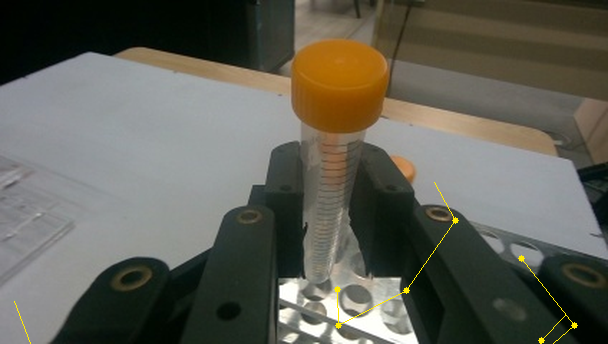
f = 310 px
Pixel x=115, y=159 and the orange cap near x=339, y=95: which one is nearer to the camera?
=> orange cap near x=339, y=95
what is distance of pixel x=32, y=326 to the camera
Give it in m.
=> 0.221
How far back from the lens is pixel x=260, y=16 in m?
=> 1.579
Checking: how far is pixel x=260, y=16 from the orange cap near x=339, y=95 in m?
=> 1.722
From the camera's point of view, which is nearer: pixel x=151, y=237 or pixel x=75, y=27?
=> pixel x=151, y=237
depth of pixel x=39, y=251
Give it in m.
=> 0.265
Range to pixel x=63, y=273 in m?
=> 0.253
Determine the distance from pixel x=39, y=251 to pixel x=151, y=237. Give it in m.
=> 0.090
